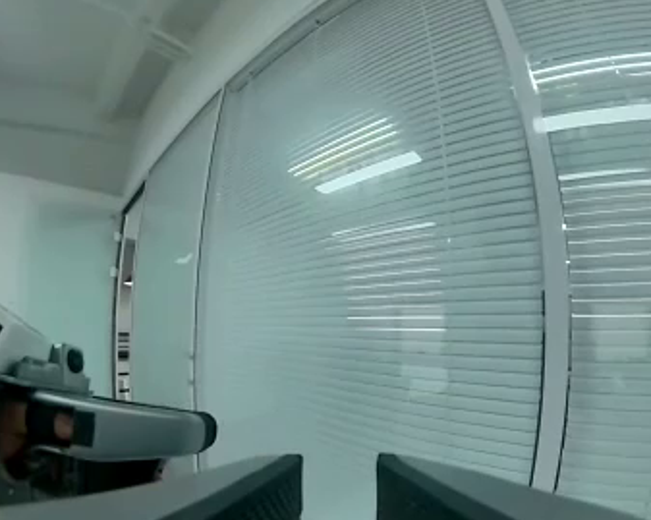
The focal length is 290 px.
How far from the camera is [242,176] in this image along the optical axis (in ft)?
3.334

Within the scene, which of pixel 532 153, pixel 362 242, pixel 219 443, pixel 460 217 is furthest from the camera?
pixel 219 443

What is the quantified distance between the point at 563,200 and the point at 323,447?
68.6 cm

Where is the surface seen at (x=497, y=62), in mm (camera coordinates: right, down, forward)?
(330, -412, 495)

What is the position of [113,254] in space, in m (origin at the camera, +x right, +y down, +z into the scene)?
(-2.048, -0.126, 2.545)

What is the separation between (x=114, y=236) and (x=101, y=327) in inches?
34.42

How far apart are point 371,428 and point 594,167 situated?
61.8cm

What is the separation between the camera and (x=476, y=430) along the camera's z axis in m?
0.390

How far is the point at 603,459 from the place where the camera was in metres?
0.249

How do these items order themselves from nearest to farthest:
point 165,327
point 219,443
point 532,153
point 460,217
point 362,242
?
point 532,153, point 460,217, point 362,242, point 219,443, point 165,327

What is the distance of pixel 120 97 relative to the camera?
2.532 metres

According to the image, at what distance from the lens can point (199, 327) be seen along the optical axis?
102.6 centimetres

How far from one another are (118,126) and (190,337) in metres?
3.036

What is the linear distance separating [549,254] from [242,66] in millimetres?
1384

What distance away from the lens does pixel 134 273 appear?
6.026 feet

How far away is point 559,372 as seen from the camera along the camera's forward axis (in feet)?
0.993

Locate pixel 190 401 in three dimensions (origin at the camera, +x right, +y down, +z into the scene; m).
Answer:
(-0.534, 0.523, 0.990)

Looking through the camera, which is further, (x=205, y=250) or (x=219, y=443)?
(x=205, y=250)

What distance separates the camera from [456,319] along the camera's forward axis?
462 mm

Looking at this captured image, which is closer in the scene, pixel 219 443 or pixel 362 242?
pixel 362 242

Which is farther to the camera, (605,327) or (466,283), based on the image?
(466,283)

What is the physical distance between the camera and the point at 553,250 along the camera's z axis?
346mm

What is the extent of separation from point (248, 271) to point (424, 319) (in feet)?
1.861
